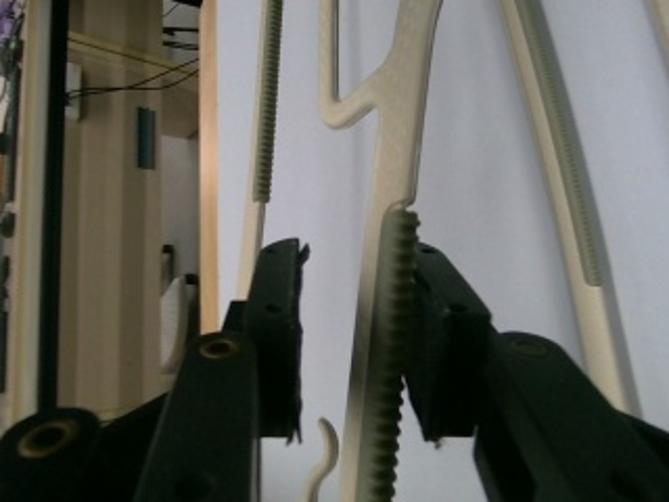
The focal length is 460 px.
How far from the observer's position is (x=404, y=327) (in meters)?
0.080

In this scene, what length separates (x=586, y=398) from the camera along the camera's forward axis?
0.063m

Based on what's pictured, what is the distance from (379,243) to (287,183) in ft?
1.081

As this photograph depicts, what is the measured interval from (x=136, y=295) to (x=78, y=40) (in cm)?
83.2

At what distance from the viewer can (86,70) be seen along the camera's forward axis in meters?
1.380

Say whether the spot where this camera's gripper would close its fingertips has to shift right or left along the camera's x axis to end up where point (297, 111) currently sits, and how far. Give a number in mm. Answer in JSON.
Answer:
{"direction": "left", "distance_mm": 33}

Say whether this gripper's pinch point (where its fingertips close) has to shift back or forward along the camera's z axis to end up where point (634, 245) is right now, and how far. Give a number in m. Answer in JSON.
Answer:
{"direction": "forward", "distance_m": 0.085}

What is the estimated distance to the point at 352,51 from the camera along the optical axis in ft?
1.116

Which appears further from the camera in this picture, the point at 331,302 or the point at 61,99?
the point at 61,99

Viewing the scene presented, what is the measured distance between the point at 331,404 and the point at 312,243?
0.126m

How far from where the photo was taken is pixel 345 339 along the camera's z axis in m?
0.335

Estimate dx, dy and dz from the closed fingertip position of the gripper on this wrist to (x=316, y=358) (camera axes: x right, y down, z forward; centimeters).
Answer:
(-1.5, 7.8, 24.6)

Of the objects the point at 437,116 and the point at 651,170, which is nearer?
the point at 651,170

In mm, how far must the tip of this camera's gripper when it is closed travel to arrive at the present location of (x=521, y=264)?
154

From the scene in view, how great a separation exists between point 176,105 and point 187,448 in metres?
1.909

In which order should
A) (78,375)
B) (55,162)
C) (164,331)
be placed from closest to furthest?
1. (55,162)
2. (78,375)
3. (164,331)

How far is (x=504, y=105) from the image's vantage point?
24.6cm

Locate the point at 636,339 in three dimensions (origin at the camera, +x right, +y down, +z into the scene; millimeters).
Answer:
(125, 37, 198)

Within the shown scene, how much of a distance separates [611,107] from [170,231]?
2.184m

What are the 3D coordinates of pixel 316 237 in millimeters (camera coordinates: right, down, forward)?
(-15, -11, 365)

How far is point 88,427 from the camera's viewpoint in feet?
0.192

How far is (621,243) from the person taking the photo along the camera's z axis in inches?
7.98

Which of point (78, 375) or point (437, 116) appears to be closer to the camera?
point (437, 116)

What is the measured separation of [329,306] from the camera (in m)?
0.350

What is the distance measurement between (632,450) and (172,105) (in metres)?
1.939

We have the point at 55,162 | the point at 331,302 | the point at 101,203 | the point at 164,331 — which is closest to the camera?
the point at 331,302

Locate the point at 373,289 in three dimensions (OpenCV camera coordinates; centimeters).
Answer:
(0.7, 0.7, 8.0)
